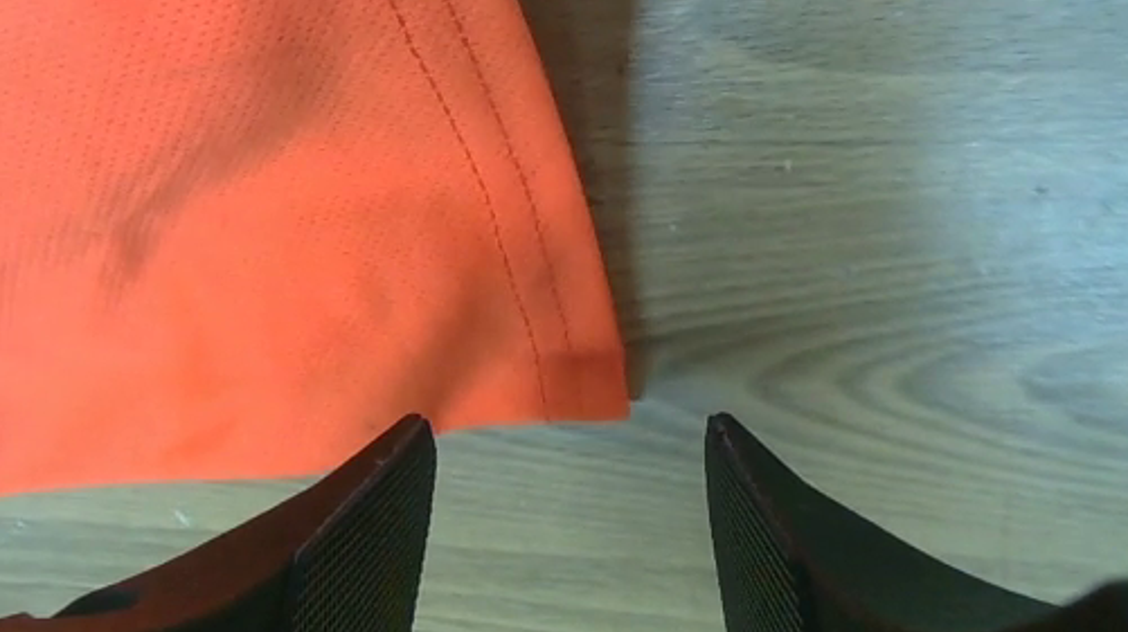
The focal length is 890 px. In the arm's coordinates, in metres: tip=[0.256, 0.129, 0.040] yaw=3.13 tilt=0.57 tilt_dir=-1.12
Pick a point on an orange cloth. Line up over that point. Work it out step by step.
Orange cloth: at (230, 201)
Where the gripper would land: (598, 383)
Gap right in the picture ≈ -0.050 m
Gap up in the picture ≈ 0.040 m
Picture right, in the arm's axes = (cos(yaw), sin(yaw)) = (cos(3.13), sin(3.13)) = (-1.000, 0.012)
Picture up, in the arm's axes = (-sin(yaw), cos(yaw)) = (-0.012, -1.000)
Move = gap right · picture right + gap up · picture up = -0.050 · (-1.000, 0.012) + 0.040 · (-0.012, -1.000) = (0.050, -0.041) m
New position = tip + move = (0.256, 0.129) + (0.050, -0.041) = (0.306, 0.088) m
Distance to move = √(0.050² + (-0.041)²) = 0.065 m
Lined up before moving (within 0.02 m)? 0.065 ≥ 0.02, so no
